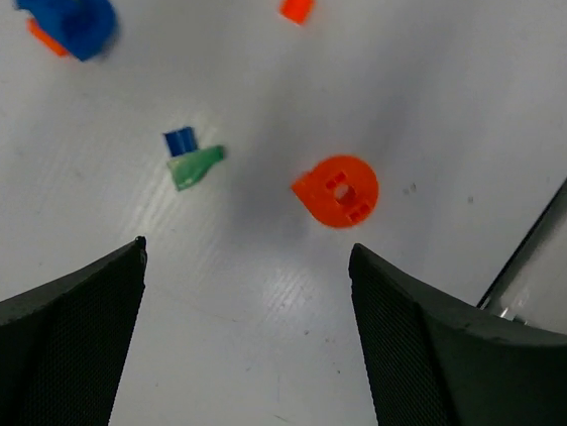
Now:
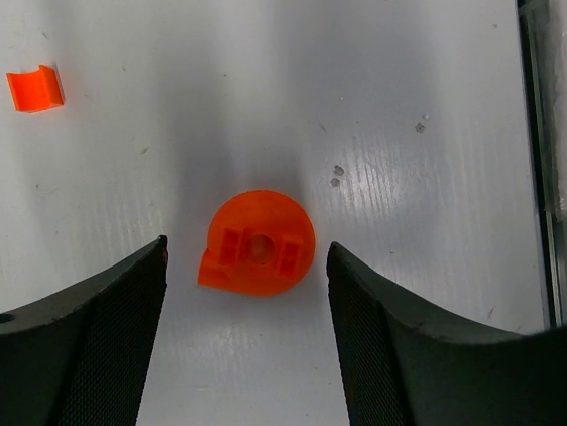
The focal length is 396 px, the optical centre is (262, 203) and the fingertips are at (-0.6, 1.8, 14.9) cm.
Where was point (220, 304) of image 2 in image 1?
[296, 214]
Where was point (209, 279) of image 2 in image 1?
[299, 190]
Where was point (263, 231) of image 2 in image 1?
[354, 187]
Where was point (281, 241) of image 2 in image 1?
[360, 199]
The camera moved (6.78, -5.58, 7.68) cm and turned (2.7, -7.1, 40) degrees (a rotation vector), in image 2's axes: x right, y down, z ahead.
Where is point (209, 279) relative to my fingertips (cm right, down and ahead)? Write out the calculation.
Match in image 1: (299, 190)
Lens distortion: small
Corrected for the turn = (299, 190) rotated by (-2.7, 7.1, -40) degrees = (334, 169)
Disparity in x = 334 - 209 = 125 px
Pixels from centre = 334 - 262 = 72 px
Depth = (focal length * move right - pixels from centre * move ahead) / disparity = (396 * 6.78 - 72 * 7.68) / 125 = (2684.88 - 552.96) / 125 = 2131.92 / 125 = 17.1 cm
Right of the camera = (x - centre x) * depth / focal length = (209 - 262) * 17.1 / 396 = -2.3 cm
Down from the camera = (y - centre y) * depth / focal length = (279 - 203) * 17.1 / 396 = 3.3 cm
From the fingertips = (right, down, depth) - fingertips = (-2.3, 3.3, 17.1) - (-0.6, 1.8, 14.9) = (-1.7, 1.5, 2.2) cm
If I closed now, would that point be between the fingertips? no
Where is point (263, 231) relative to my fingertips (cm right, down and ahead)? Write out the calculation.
Match in image 1: (354, 187)
Lens distortion: small
Corrected for the turn = (354, 187) rotated by (-2.7, 7.1, -40) degrees = (376, 130)
Disparity in x = 376 - 263 = 113 px
Pixels from centre = 376 - 262 = 114 px
Depth = (focal length * move right - pixels from centre * move ahead) / disparity = (396 * 6.78 - 114 * 7.68) / 113 = (2684.88 - 875.52) / 113 = 1809.36 / 113 = 16.0 cm
Right of the camera = (x - centre x) * depth / focal length = (263 - 262) * 16.0 / 396 = 0.0 cm
Down from the camera = (y - centre y) * depth / focal length = (231 - 203) * 16.0 / 396 = 1.1 cm
From the fingertips = (right, down, depth) - fingertips = (0.0, 1.1, 16.0) - (-0.6, 1.8, 14.9) = (0.6, -0.7, 1.1) cm
If I closed now, would that point be between the fingertips? maybe
